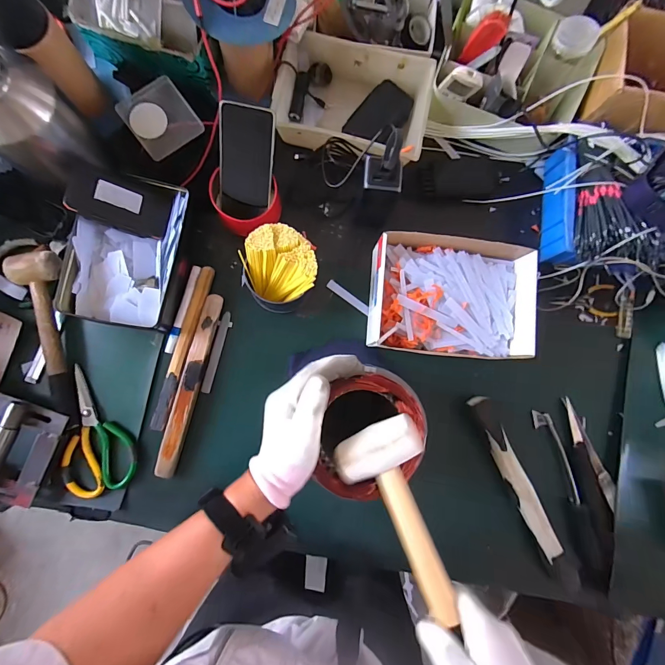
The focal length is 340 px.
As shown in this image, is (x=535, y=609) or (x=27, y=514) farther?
(x=27, y=514)

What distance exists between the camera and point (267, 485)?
32.8 centimetres

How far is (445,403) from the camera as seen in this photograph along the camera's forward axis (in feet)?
1.876

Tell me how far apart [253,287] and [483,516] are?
51.9 cm

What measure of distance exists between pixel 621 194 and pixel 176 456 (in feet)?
2.525

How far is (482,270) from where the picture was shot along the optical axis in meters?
0.548

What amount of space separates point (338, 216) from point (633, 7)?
513 mm

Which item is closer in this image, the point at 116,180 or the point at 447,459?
the point at 116,180

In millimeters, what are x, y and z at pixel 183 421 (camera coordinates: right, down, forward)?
(-224, 134, 517)

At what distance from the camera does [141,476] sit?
51.7 centimetres

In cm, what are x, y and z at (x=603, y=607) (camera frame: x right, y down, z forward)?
(42.7, 43.3, 54.2)

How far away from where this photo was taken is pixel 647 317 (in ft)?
2.035

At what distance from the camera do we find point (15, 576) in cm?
116.2

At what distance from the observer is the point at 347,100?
60.6cm

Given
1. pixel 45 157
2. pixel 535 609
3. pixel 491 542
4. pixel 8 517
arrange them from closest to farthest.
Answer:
pixel 45 157, pixel 491 542, pixel 535 609, pixel 8 517

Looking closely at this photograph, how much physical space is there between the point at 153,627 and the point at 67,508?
13.34 inches

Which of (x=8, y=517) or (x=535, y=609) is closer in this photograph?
(x=535, y=609)

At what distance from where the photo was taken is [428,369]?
0.582 m

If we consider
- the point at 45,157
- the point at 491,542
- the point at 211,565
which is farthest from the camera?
the point at 491,542

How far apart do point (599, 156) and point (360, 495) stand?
603mm

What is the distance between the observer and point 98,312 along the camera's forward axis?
50.3 cm

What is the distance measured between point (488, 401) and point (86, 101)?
77.9 centimetres

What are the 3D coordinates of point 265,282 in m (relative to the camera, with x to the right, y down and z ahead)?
(-0.101, -0.075, 0.518)
